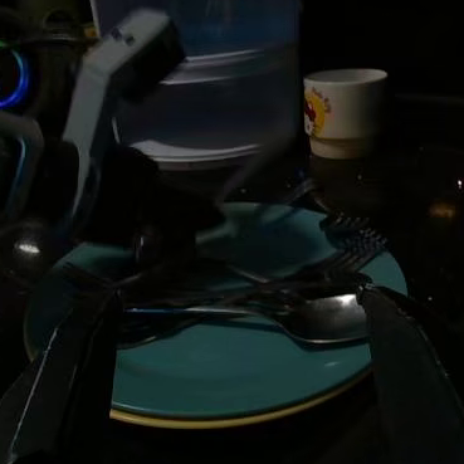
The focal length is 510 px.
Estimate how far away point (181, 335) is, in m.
0.281
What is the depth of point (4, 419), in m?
0.072
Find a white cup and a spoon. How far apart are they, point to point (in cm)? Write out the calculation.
White cup: at (342, 98), depth: about 50.7 cm
Spoon: at (331, 320), depth: about 25.8 cm
Offset across the image: about 19.2 cm
Depth offset = 50.7 - 25.8 = 24.9 cm
Distance = sqrt(offset across the image^2 + depth offset^2) = sqrt(19.2^2 + 24.9^2) = 31.4 cm
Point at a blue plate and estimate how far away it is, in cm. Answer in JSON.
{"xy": [224, 370], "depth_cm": 25.2}
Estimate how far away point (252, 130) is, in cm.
55.3
